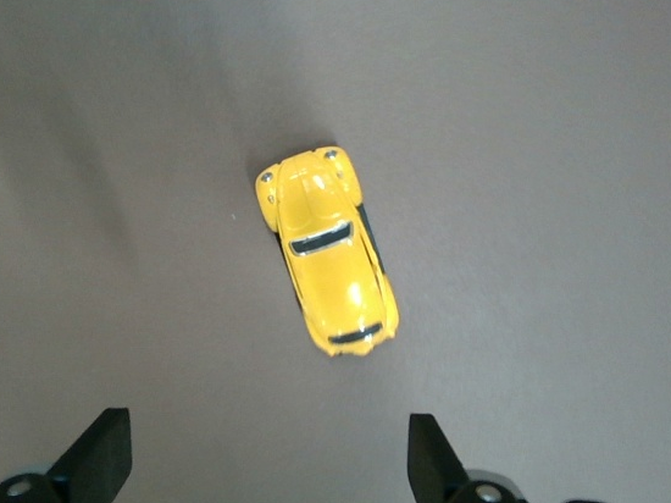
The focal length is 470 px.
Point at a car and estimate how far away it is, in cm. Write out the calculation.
Pixel: (309, 194)
Opposite edges: (296, 155), (362, 355)
Span in the image = √((362 − 296)² + (355 − 155)²) = 211 px
Actual span ≈ 9.9 cm
Depth = focal length × actual span / span in the image = 470 × 9.9 / 211 = 22.1 cm
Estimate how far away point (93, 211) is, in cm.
24.3
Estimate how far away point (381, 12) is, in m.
0.213
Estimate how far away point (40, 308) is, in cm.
25.8
